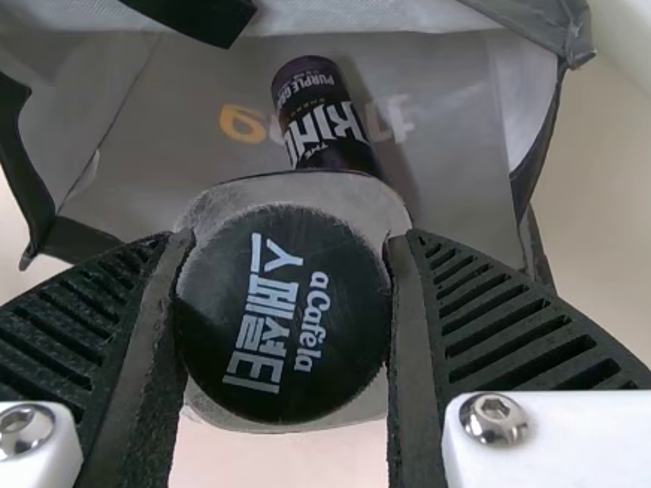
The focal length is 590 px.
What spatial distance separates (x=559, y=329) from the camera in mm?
84

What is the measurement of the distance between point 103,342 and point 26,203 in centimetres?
18.8

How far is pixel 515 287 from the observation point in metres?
0.10

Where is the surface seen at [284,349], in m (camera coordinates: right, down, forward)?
(-0.007, 0.017, 0.099)

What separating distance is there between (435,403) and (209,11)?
0.20 meters

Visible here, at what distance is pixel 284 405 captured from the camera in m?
0.10

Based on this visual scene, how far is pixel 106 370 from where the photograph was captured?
0.262 feet

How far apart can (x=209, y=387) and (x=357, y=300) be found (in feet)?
0.10

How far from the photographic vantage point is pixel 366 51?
0.45 meters

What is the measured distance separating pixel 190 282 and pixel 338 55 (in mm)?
380

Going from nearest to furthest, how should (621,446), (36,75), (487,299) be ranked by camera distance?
1. (621,446)
2. (487,299)
3. (36,75)

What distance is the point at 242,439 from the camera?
39.6 cm

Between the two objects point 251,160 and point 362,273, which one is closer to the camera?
point 362,273

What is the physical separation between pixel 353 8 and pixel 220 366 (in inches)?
7.31

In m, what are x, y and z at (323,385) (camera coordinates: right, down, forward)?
(0.000, 0.024, 0.100)

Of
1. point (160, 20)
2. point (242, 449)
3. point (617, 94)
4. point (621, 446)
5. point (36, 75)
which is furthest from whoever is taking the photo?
point (617, 94)

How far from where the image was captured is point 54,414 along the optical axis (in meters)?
0.07

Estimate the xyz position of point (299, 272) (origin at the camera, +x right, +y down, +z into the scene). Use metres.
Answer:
(-0.004, 0.005, 0.098)

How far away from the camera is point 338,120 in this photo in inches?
14.65

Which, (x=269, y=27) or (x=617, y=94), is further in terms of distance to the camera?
(x=617, y=94)

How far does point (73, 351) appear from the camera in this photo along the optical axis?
0.08 m

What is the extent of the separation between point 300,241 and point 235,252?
11mm

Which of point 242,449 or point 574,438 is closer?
point 574,438
